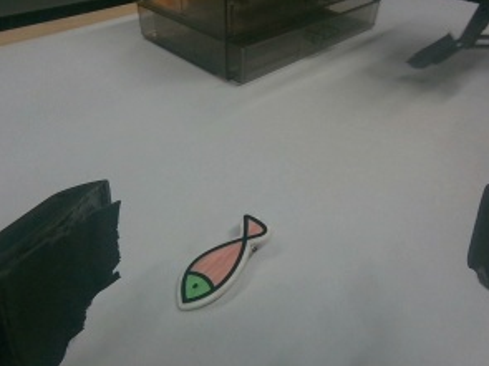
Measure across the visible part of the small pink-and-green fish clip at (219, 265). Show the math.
Real span ≈ 5.6 cm
Edge pixels: (179, 306), (262, 223)
Span in pixels = √((262 - 179)² + (306 - 223)²) = 117 px
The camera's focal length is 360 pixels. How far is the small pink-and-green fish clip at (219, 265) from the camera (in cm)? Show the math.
Distance from the camera = focal length × real span / span in pixels = 360 × 5.6 / 117 = 17.2 cm
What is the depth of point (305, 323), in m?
0.159
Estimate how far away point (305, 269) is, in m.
0.180
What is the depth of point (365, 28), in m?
0.431
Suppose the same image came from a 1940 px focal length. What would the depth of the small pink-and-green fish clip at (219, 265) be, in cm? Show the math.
Distance from the camera = focal length × real span / span in pixels = 1940 × 5.6 / 117 = 92.9 cm
